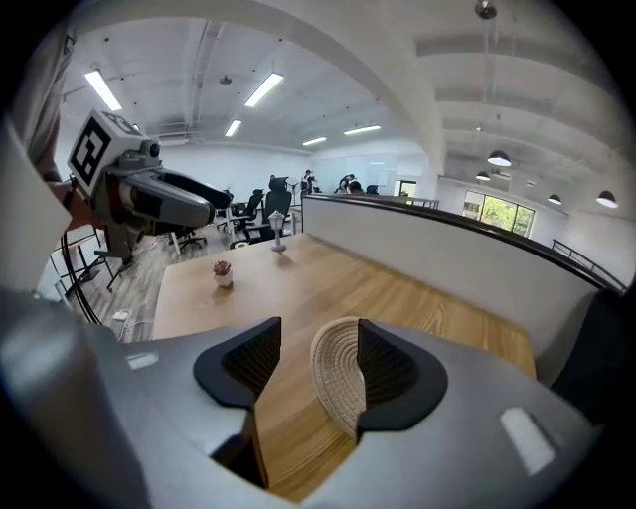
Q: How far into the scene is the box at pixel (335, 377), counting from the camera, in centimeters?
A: 17.5 centimeters or so.
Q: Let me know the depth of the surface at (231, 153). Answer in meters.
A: Its depth is about 4.282 meters.
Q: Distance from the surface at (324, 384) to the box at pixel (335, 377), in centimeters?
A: It's about 1.9 centimeters.
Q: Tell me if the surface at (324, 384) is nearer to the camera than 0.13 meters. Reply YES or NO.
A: NO.
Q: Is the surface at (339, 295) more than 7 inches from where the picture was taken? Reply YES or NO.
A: YES.
